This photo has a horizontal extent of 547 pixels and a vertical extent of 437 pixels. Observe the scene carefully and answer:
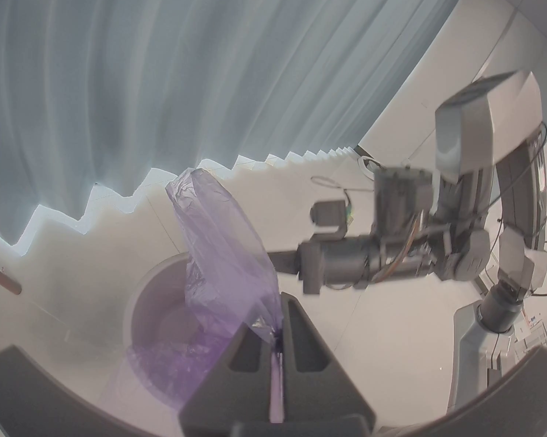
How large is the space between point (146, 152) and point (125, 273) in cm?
32.8

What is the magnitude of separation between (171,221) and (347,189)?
3.595 ft

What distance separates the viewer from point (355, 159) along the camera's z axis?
183.6cm

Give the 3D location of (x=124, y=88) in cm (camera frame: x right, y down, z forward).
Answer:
(-28.8, -24.1, 25.5)

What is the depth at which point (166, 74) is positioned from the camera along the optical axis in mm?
326

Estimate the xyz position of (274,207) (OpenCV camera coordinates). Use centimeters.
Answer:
(0.2, -4.5, 78.9)

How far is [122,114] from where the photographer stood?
0.29 m

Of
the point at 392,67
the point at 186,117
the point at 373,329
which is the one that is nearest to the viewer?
the point at 186,117

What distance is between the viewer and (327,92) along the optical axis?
78.0 cm

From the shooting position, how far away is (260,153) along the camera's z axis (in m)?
0.88

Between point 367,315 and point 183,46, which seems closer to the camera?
point 183,46

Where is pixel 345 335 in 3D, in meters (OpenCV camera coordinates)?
(0.236, 0.390, 0.559)

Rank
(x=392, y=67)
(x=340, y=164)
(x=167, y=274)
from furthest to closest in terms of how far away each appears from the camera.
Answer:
(x=340, y=164), (x=392, y=67), (x=167, y=274)

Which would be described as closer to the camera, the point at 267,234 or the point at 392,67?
the point at 267,234

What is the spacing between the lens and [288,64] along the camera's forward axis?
508 mm

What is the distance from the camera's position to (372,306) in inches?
27.23

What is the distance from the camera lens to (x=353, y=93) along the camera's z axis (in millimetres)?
933

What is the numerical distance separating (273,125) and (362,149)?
159.0 cm

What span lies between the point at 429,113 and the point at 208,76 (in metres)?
2.14

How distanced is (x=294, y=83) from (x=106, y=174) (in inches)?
27.33

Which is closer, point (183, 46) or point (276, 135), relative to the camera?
point (183, 46)

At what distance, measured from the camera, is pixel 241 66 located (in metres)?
0.45

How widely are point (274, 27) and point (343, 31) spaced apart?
1.079ft
